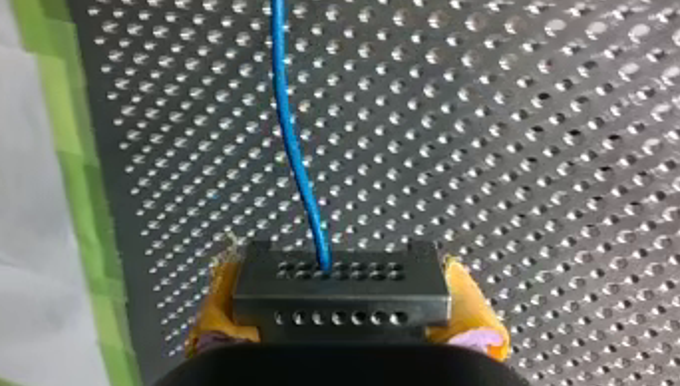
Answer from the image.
Would you say the surface at [146, 6] or the grey metal connector at [340, 289] is farther from the camera?
The surface at [146, 6].
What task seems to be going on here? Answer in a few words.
Handling a connector with a cable
What is the distance between the camera and the surface at [201, 114], in centimeters?
Approximately 41 centimetres.
the depth at the surface at [364, 132], in centimeters?
About 38 centimetres.
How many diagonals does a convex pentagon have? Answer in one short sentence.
A convex pentagon has five diagonals.
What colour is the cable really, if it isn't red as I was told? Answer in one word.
Blue
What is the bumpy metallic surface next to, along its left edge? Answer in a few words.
A strip of green tape
